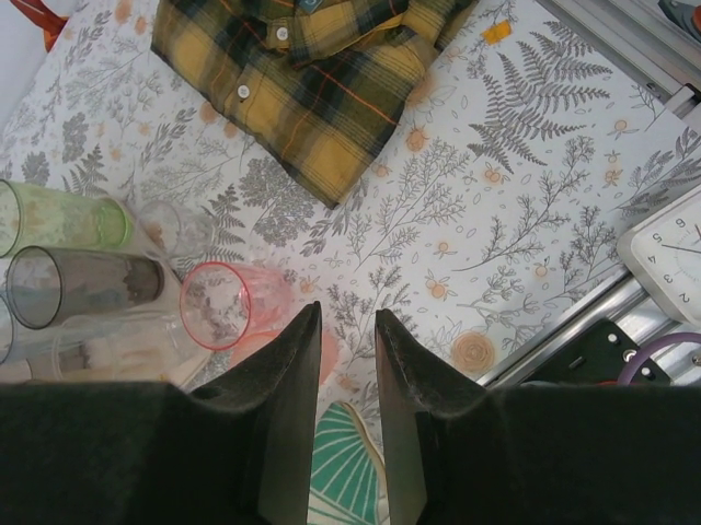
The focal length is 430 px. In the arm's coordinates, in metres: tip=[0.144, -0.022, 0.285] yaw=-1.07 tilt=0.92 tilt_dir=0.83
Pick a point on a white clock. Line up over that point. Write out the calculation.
White clock: pixel (661, 251)
Where the gripper would land: (465, 278)
Gap right in the image ≈ 0.147 m
Gap up in the image ≈ 0.025 m
Image right, in the arm's axes = (cos(yaw), sin(yaw)) = (cos(-1.07), sin(-1.07)) = (0.480, -0.877)
Image up, in the arm's axes = (-sin(yaw), cos(yaw)) = (0.877, 0.480)
Move = gap right × image right + gap up × image up = 0.147 × (0.480, -0.877) + 0.025 × (0.877, 0.480) = (0.092, -0.117) m
Target = tip + move = (0.144, -0.022) + (0.092, -0.117) = (0.236, -0.139) m
Distance to move = √(0.092² + (-0.117)²) = 0.149 m
Lined up to begin with (within 0.02 m)? 0.149 ≥ 0.02, so no
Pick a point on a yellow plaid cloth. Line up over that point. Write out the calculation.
Yellow plaid cloth: pixel (318, 84)
Where the gripper would land: (465, 278)
Gap right in the image ≈ -0.137 m
Gap up in the image ≈ 0.188 m
Image right, in the arm's axes = (cos(yaw), sin(yaw)) = (cos(-1.07), sin(-1.07)) = (0.480, -0.877)
Image up, in the arm's axes = (-sin(yaw), cos(yaw)) = (0.877, 0.480)
Move = gap right × image right + gap up × image up = -0.137 × (0.480, -0.877) + 0.188 × (0.877, 0.480) = (0.099, 0.210) m
Target = tip + move = (0.144, -0.022) + (0.099, 0.210) = (0.243, 0.188) m
Distance to move = √(0.099² + 0.210²) = 0.232 m
Lined up to begin with (within 0.02 m)? 0.232 ≥ 0.02, so no
